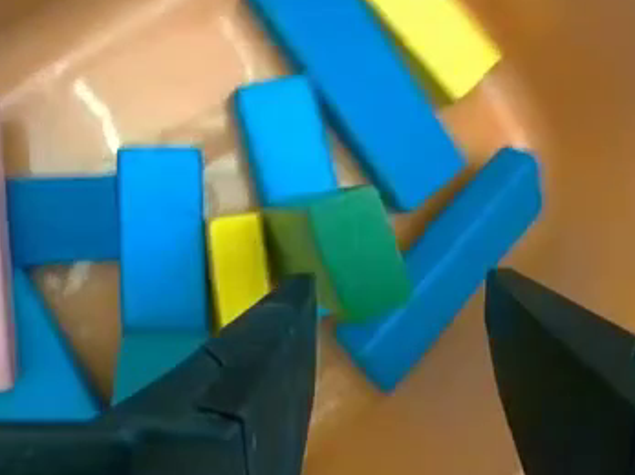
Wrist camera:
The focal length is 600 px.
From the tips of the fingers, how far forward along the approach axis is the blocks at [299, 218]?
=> 1.2 in
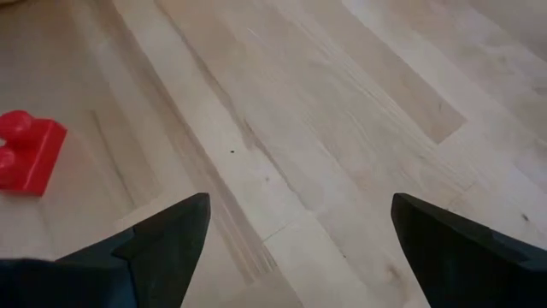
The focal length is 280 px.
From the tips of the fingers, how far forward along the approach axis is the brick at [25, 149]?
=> 4.3 in
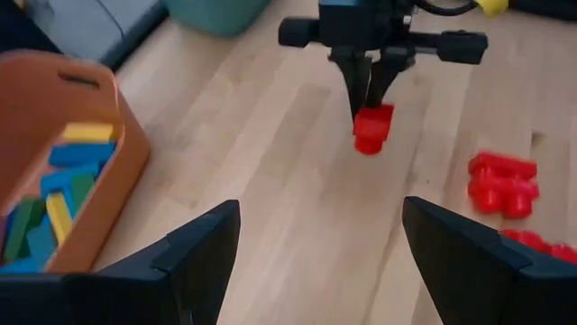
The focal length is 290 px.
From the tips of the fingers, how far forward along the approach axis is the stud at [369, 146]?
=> 7.1 in
